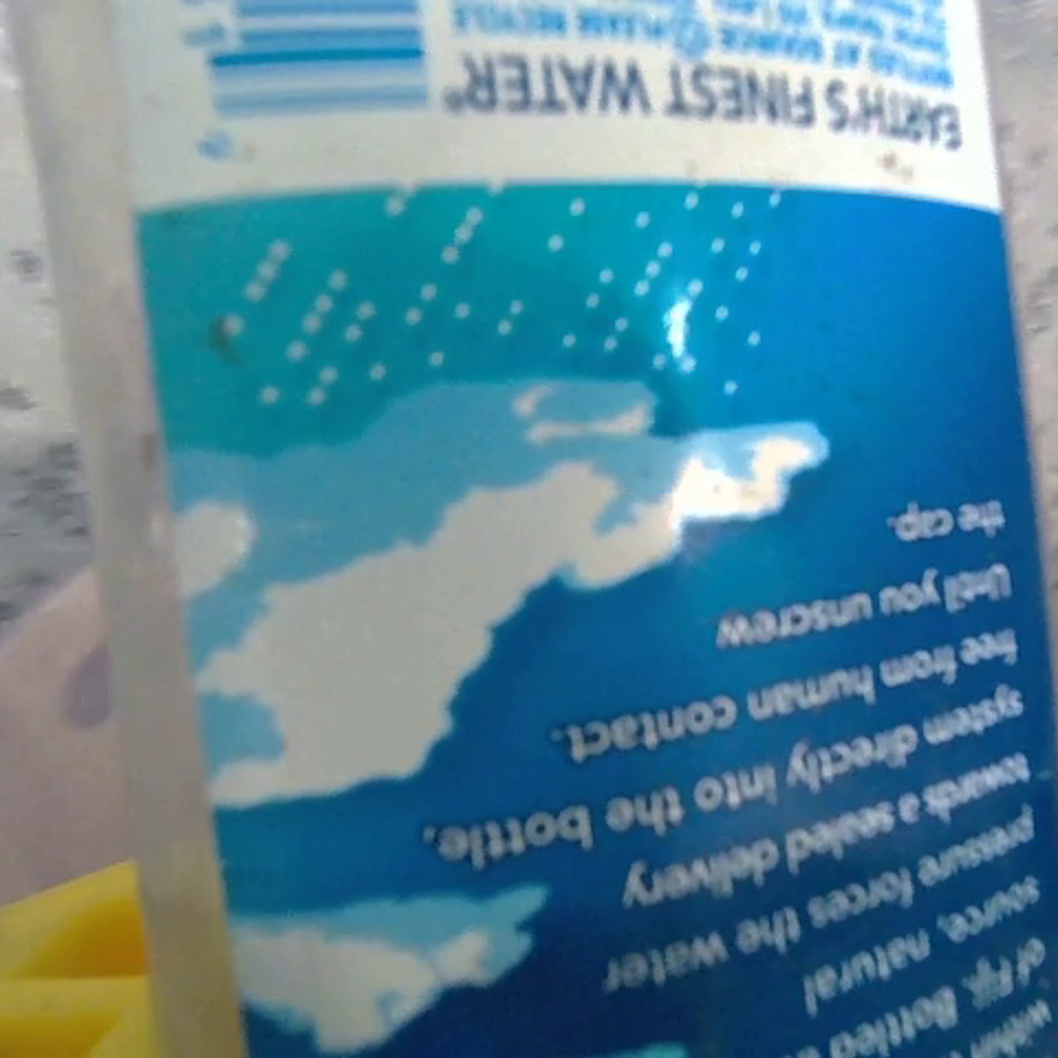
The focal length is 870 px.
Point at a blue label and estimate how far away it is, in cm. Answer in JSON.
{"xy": [609, 534], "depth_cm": 5.0}
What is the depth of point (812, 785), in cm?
5.1
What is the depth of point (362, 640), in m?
0.048
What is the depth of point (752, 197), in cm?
5.2
